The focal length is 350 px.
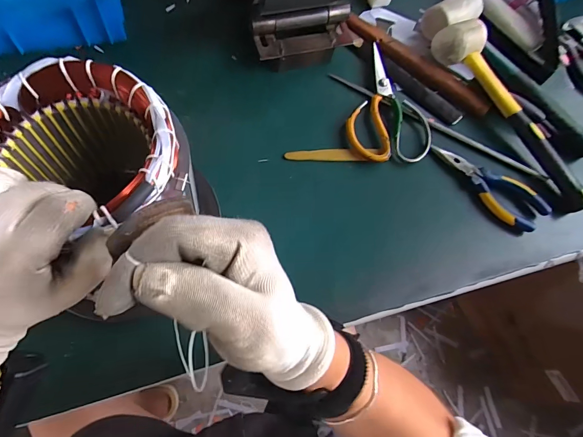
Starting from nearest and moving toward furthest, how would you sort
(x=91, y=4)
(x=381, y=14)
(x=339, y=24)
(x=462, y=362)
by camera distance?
1. (x=91, y=4)
2. (x=339, y=24)
3. (x=381, y=14)
4. (x=462, y=362)

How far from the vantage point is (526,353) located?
43.16 inches

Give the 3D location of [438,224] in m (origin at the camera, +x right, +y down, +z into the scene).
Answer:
(0.177, 0.007, 0.452)

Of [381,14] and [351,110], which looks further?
[381,14]

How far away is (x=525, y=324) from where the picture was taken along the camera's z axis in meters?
1.06

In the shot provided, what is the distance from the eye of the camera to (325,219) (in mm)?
428

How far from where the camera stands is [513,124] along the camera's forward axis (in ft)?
1.65

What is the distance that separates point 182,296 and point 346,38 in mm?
468

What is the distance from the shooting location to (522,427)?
122.6 centimetres

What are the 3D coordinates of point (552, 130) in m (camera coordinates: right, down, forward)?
(0.343, -0.117, 0.506)

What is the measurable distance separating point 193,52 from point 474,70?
38.7 cm

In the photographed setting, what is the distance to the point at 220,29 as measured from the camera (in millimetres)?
500

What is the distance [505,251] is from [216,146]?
37.1cm

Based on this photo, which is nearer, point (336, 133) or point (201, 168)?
point (201, 168)

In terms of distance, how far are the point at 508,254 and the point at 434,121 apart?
190 millimetres

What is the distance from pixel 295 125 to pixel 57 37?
0.33 meters

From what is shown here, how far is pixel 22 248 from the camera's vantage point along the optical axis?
0.559 ft

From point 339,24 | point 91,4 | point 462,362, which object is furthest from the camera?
point 462,362

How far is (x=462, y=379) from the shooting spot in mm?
1204

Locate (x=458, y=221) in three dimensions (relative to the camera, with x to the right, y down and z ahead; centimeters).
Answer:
(20.1, 0.4, 45.2)

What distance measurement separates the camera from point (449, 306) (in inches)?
50.54

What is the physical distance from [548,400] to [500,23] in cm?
106.9

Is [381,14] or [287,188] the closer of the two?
[287,188]
